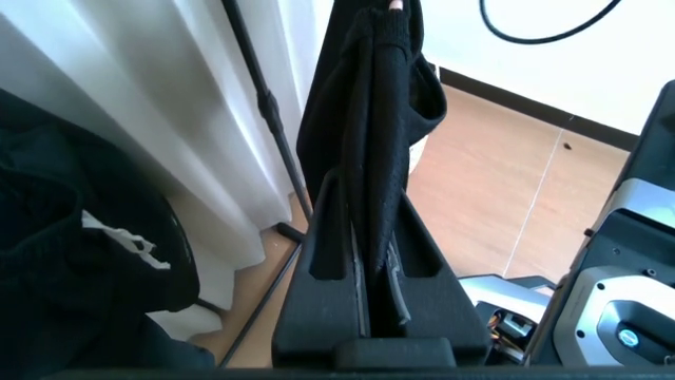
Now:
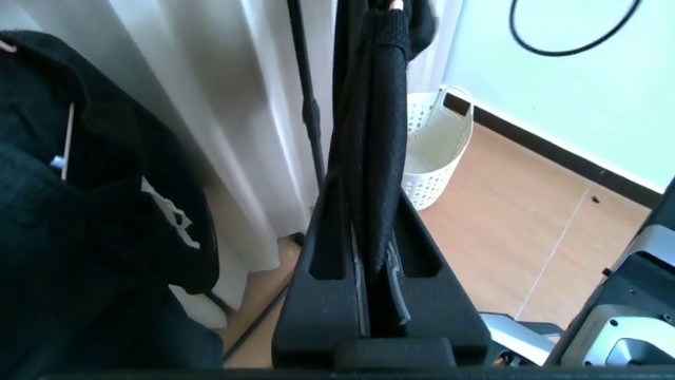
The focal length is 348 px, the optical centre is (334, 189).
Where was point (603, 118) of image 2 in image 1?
[567, 64]
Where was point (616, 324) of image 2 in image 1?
[603, 287]
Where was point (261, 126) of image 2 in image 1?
[221, 127]
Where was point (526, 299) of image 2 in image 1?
[512, 254]
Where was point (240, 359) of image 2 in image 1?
[241, 358]
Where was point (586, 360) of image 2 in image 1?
[578, 329]
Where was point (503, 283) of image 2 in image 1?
[488, 241]
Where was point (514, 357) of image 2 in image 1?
[506, 314]
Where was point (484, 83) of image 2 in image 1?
[447, 43]
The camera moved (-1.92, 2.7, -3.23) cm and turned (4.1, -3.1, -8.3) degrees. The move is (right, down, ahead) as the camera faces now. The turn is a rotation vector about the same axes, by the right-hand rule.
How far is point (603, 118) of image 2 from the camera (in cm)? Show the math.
Same point in image 1: (567, 64)
Lens distortion: small
With the camera's turn undone = (567, 64) rotated by (-4.1, 3.1, 8.3) degrees = (605, 124)
Shift in y = 124 - 118 = 6 px, too small to triangulate
Estimated depth ≈ 124.6 cm
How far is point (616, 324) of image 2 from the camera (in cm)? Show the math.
Same point in image 1: (603, 287)
Lens distortion: small
With the camera's turn undone = (603, 287) rotated by (-4.1, 3.1, 8.3) degrees = (622, 362)
Shift in y = 362 - 324 = 38 px
Pixels from centre = 362 - 189 = 173 px
Depth = (focal length × move down - pixels from centre × move ahead) / shift = (348 × 2.7 - 173 × (-3.23)) / 38 = (939.6 - (-558.79)) / 38 = 1498.39 / 38 = 39.4 cm
